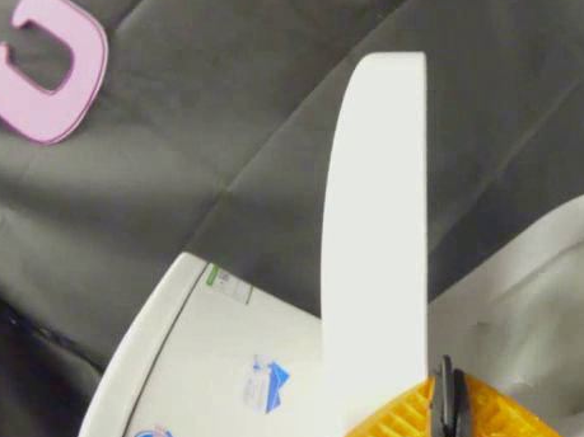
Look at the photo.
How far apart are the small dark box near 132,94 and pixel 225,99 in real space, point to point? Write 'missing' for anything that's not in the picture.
missing

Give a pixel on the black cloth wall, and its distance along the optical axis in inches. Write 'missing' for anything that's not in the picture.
449,0, 23.0 in

